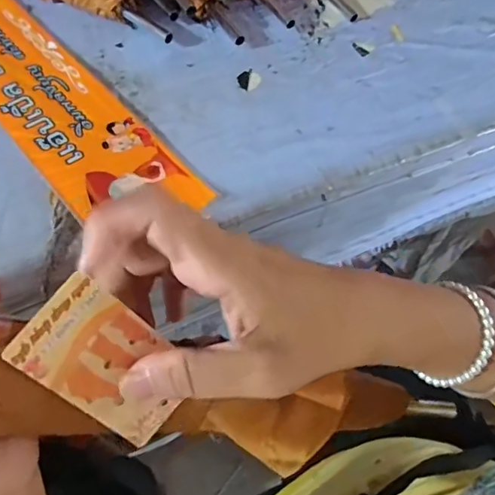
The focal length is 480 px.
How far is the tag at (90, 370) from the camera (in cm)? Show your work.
Endpoints: (35, 314), (173, 414)
Actual size ≈ 7.0 cm
Size in pixels = √((173 − 35)² + (414 − 314)²) = 170 px
Depth = focal length × actual size ÷ size in pixels = 480 × 7.0 ÷ 170 = 19.8 cm
